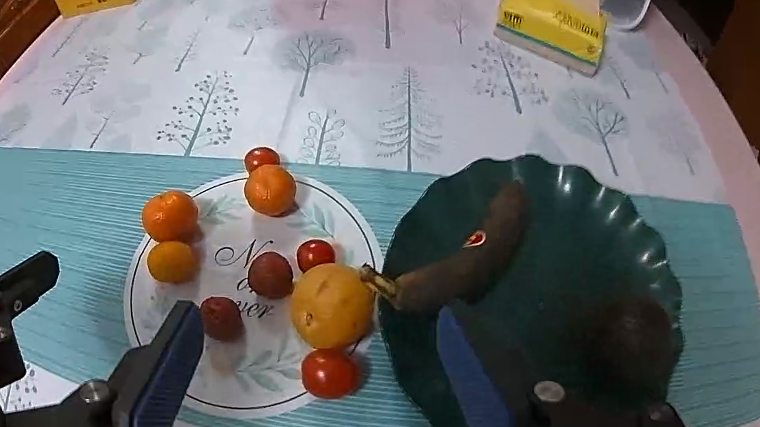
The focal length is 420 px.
Does a rightward nudge carry the dark green scalloped plate near column 589, row 252 toward the centre or away from the centre of the image? -> away from the centre
If you guide a person facing the camera toward the dark green scalloped plate near column 589, row 252 by clock directions, with 12 straight ahead, is it closer to 9 o'clock or 3 o'clock? -> 9 o'clock
